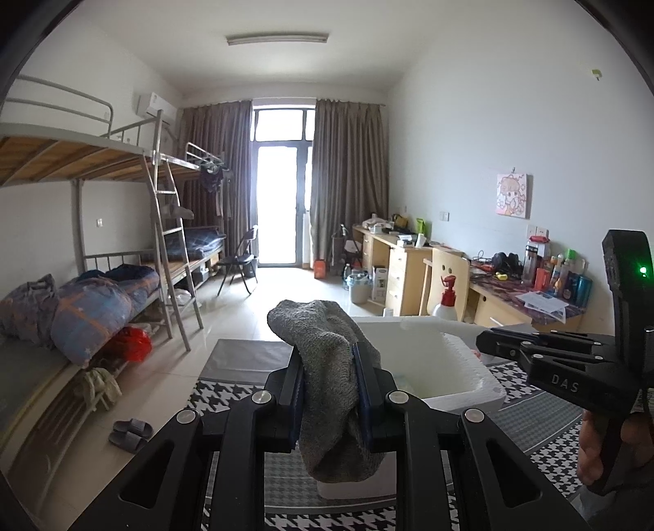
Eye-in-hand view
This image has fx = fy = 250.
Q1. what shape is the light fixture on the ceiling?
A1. It's a long, narrow strip.

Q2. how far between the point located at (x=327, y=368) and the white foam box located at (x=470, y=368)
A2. 192 mm

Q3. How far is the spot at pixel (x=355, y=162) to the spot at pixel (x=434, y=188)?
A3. 1572 mm

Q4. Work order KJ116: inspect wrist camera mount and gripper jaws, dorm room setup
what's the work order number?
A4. The work order number is KJ116.

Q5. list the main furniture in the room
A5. bunk beds, desks, chairs

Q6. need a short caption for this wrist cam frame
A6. Gripper holding a grey cloth in a dorm room

